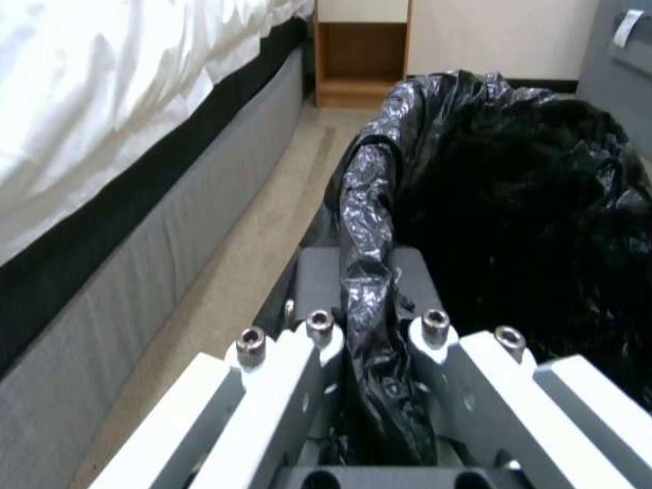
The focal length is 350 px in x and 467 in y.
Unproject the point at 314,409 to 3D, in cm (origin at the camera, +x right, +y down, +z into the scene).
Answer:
(-0.3, 3.1, 8.7)

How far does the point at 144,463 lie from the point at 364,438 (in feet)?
0.17

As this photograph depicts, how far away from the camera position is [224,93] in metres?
0.82

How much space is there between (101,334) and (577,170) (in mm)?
575

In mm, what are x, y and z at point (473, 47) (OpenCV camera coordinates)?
(727, -729, 1685)

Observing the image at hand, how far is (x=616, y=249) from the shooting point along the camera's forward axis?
204 mm

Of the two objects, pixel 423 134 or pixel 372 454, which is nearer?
pixel 372 454

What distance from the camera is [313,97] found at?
167.6 cm

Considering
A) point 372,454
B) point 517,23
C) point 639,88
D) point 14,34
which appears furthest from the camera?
point 517,23

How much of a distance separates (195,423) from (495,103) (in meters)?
0.17

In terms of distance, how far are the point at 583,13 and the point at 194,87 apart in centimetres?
178.5

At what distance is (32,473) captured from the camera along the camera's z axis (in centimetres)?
39.9

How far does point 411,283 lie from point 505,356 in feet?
0.12

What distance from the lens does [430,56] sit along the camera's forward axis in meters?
1.73

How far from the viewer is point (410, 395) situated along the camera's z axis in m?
0.09

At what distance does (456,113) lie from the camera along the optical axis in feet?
0.55

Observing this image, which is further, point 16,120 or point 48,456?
point 48,456

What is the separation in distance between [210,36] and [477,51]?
148.1 cm

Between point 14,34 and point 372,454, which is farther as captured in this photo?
point 14,34

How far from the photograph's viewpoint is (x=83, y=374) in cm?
46.8

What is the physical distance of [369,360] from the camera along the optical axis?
0.297 feet

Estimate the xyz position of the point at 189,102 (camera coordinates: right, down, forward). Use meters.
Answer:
(-0.241, -0.188, 0.600)

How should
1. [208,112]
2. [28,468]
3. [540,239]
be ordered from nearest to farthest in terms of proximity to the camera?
[540,239] → [28,468] → [208,112]
